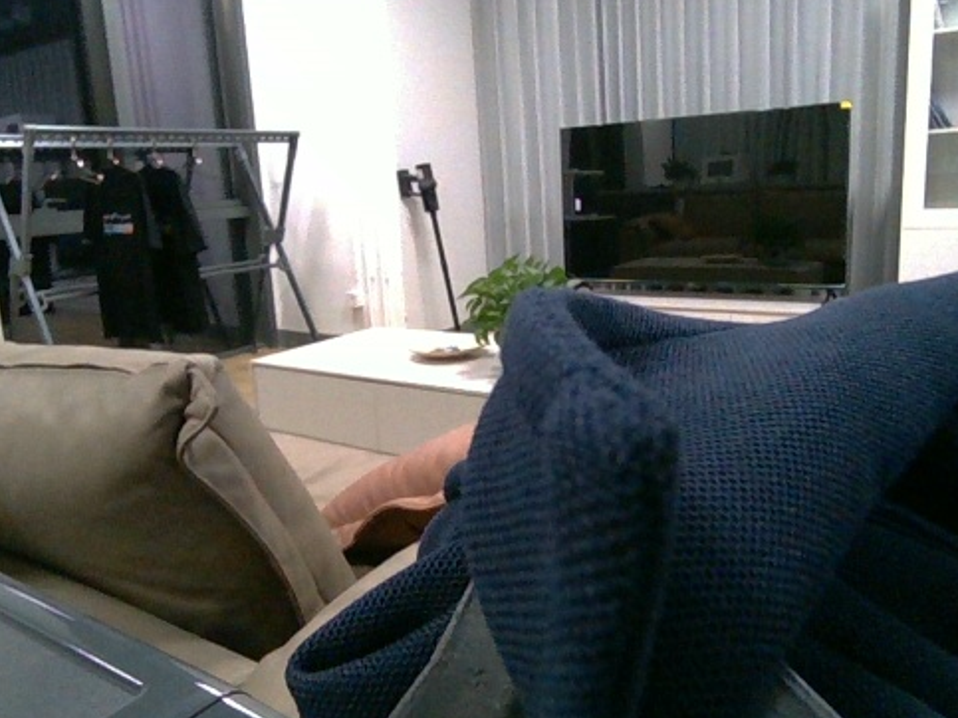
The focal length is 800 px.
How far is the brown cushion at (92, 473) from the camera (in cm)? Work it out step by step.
Real size ~ 18.0 cm
Opposite edges: (51, 566), (146, 352)
Size in pixels = sqrt((146 - 51)**2 + (566 - 352)**2) = 234 px
Distance = focal length * real size / size in pixels = 800 * 18.0 / 234 = 61.5 cm
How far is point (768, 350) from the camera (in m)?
0.096
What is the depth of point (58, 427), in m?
0.618
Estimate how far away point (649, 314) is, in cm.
10.7
